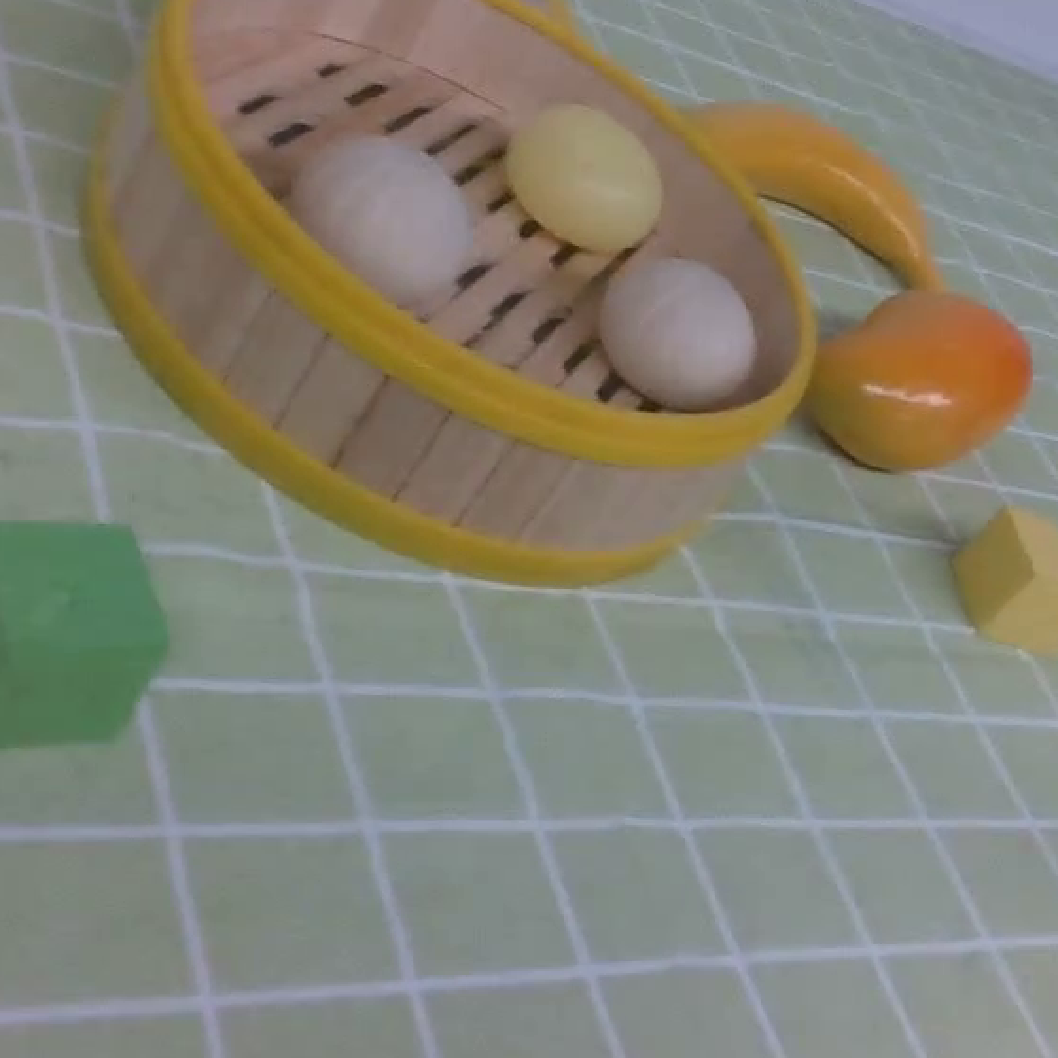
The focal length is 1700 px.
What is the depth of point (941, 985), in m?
0.49
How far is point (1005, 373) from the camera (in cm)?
63.0
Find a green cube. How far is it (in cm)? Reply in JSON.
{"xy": [48, 636], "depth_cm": 35.0}
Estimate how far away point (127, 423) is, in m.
0.45
